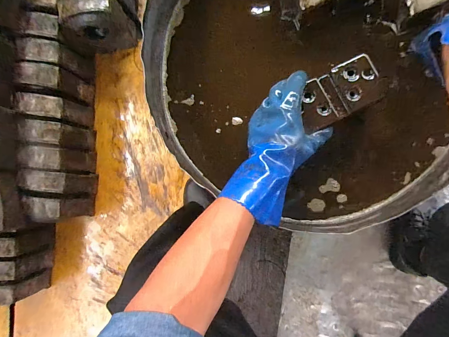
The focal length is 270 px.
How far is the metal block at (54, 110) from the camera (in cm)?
88.0
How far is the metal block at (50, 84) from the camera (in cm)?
85.8
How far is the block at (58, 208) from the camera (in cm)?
89.3
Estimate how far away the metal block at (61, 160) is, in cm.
88.5
